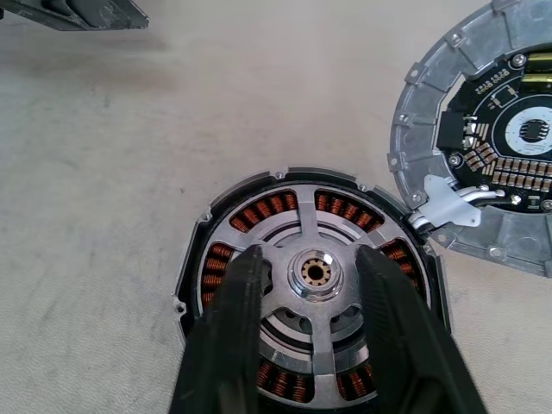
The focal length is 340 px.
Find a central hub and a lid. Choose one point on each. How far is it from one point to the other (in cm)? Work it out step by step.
Central hub: pixel (315, 278), depth ≈ 10.0 cm
Lid: pixel (470, 155), depth ≈ 10.7 cm
Difference in the image plane ≈ 6.3 cm
Depth difference = 10.7 - 10.0 = 0.7 cm
Distance = √(difference in the image plane² + depth difference²) = √(6.3² + 0.7²) = 6.3 cm
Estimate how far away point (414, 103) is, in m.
0.115
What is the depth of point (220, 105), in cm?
19.5
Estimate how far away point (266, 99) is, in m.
0.202
